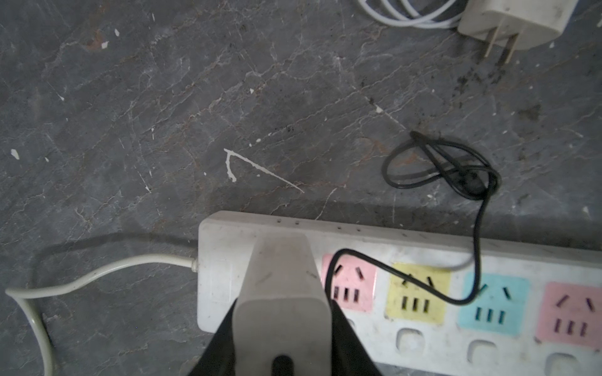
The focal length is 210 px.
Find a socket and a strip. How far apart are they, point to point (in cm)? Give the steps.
Socket: pixel (349, 283), depth: about 13.3 cm
Strip: pixel (221, 260), depth: about 14.3 cm
Offset in the image plane: about 8.4 cm
Depth offset = 14.3 - 13.3 = 1.0 cm
Straight-line distance = sqrt(offset in the image plane^2 + depth offset^2) = sqrt(8.4^2 + 1.0^2) = 8.5 cm
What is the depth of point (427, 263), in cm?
12.6
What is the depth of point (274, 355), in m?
0.067
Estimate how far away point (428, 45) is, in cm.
14.1
